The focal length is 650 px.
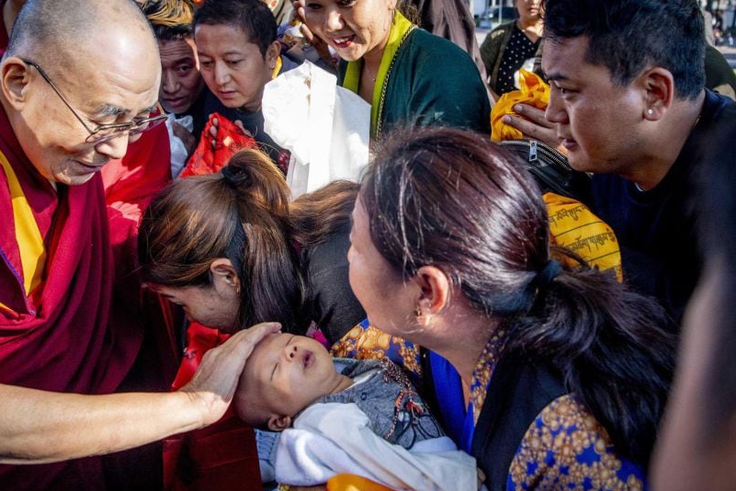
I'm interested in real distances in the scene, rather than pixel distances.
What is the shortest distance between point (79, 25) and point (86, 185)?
23.6 inches

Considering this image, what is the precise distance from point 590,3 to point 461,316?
106 centimetres

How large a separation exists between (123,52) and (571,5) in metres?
1.30

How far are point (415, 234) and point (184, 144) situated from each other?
2.19 meters

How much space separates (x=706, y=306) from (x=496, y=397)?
90 centimetres

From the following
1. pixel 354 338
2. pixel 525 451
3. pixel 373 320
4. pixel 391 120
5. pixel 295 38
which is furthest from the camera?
pixel 295 38

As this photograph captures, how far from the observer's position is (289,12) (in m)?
5.05

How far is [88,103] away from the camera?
1.68m

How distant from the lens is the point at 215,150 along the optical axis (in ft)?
9.95

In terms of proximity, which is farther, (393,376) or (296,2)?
(296,2)

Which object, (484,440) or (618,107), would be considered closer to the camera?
(484,440)

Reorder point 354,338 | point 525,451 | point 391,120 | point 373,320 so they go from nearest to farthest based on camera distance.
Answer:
point 525,451 → point 373,320 → point 354,338 → point 391,120

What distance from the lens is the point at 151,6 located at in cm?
349

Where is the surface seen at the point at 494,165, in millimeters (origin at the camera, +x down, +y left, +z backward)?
(-183, -288, -1474)

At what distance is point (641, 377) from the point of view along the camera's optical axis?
1.37 m

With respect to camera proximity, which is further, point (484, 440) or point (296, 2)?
point (296, 2)

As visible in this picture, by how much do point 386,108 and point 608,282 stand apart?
1497 mm

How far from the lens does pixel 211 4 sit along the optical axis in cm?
310

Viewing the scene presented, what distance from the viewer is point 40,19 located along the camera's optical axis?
1.66 meters

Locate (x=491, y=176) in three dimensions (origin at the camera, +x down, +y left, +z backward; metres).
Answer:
(-0.15, -0.28, -1.46)

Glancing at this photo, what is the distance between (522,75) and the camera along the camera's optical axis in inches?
96.5

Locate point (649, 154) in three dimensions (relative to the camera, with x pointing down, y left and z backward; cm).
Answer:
(-28, -85, -195)

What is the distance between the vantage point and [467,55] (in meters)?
2.66
